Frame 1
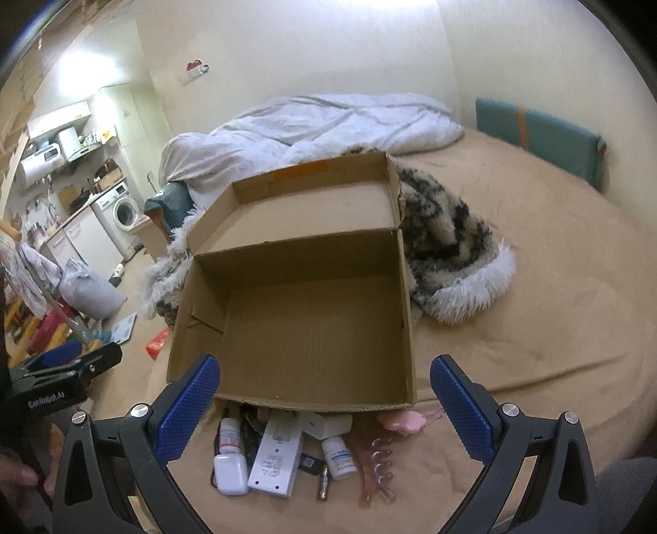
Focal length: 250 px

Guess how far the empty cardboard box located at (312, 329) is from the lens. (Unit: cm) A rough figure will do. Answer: 34 centimeters
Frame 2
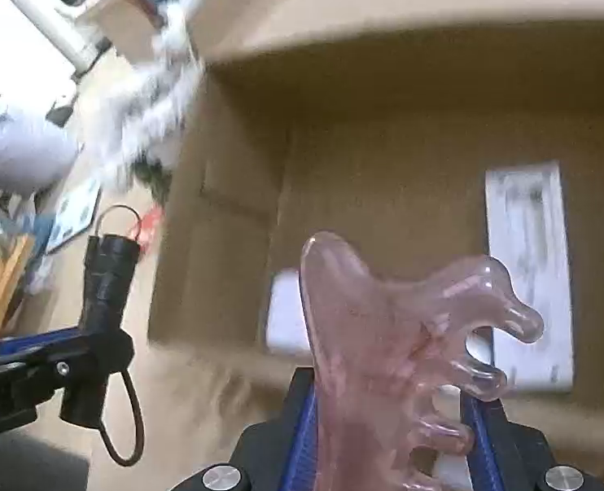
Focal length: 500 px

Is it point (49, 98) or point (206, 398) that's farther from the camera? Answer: Point (49, 98)
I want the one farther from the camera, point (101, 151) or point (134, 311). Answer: Point (101, 151)
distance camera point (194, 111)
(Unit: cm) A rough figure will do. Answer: 31 centimeters
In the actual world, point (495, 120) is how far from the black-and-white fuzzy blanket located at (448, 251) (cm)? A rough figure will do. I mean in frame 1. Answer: 126 centimeters
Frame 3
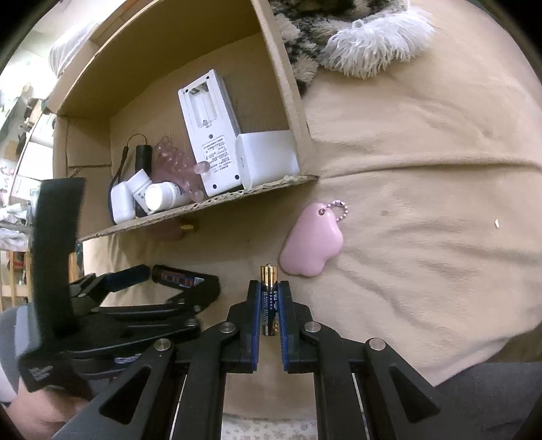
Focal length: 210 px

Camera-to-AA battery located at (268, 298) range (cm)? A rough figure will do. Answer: 11 centimeters
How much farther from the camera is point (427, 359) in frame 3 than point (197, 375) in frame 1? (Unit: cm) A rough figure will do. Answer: 2 centimeters
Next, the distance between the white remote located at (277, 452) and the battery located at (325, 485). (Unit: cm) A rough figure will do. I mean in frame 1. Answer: 6 centimeters
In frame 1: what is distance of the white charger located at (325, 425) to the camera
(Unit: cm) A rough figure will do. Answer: 23 centimeters
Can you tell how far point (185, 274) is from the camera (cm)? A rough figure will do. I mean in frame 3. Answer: 18 centimeters
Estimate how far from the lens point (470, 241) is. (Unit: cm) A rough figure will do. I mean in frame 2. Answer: 29 centimeters
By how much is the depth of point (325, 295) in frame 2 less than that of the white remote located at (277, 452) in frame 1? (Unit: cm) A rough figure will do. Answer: 11 centimeters
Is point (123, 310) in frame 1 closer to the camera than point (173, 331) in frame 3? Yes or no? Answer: No
